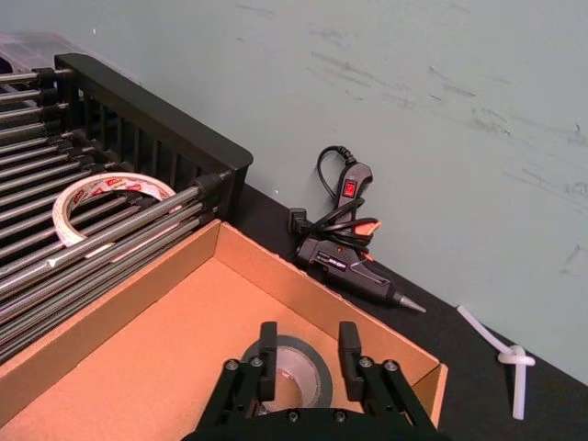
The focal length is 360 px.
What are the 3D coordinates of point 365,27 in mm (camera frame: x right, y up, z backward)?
(54, 155, -280)

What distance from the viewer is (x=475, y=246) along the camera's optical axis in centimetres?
31.1

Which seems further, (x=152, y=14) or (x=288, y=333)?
(x=152, y=14)

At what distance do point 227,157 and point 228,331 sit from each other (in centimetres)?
12.8

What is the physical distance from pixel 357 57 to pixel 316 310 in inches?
8.10

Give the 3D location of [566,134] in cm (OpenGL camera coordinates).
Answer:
(18.6, 6.3, -24.6)

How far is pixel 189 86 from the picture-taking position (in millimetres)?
394

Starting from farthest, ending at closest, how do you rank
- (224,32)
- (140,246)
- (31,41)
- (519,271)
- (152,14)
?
(31,41) → (152,14) → (224,32) → (519,271) → (140,246)

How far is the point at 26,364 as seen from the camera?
174mm

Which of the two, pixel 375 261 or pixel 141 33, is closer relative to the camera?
pixel 375 261

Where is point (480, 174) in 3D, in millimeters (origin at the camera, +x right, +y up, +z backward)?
(145, 41, -284)

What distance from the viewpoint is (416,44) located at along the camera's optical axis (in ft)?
0.876

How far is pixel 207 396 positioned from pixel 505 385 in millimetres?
240

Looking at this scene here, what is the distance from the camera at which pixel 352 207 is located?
311 mm

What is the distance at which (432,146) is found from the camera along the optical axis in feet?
0.959

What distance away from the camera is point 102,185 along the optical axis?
0.305 meters

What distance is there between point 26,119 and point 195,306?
237mm

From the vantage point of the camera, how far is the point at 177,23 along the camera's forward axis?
36.7cm

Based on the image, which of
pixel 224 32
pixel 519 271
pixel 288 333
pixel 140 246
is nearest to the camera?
pixel 140 246

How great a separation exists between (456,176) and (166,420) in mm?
269

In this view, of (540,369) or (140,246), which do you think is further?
(540,369)

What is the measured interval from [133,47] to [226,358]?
0.367 metres

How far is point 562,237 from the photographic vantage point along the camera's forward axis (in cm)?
27.5
